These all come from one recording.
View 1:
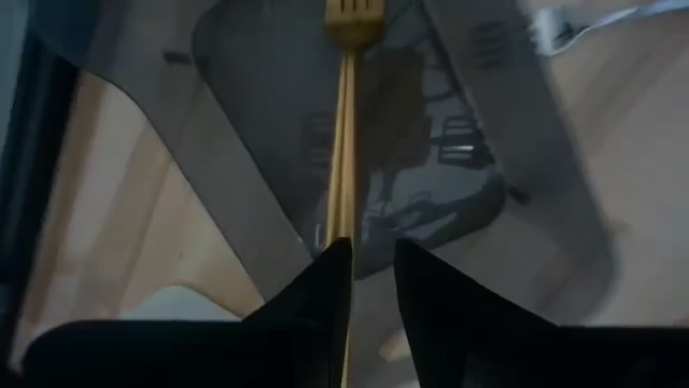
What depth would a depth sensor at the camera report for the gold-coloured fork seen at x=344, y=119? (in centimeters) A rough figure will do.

16

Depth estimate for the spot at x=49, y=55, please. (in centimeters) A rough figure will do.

19

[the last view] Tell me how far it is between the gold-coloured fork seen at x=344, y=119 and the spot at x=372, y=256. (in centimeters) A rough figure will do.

9

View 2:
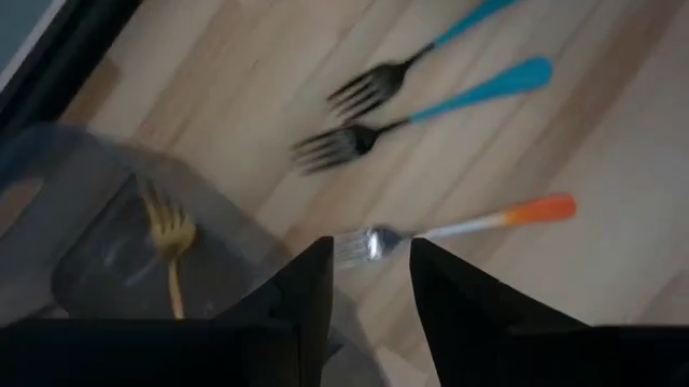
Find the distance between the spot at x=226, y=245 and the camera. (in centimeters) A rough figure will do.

22

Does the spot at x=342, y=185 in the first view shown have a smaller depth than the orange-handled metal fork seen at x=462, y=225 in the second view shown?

Yes.

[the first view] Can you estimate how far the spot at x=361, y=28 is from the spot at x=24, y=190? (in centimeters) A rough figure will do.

22

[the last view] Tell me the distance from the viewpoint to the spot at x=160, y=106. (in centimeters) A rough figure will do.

21

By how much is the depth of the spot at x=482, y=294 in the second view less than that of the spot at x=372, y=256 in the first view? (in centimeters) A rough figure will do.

15

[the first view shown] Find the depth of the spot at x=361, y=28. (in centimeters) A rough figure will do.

17

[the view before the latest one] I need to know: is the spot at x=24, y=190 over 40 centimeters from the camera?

No.

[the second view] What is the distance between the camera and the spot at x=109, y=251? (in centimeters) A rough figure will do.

22

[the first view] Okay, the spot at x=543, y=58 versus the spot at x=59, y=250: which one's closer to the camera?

spot at x=543, y=58

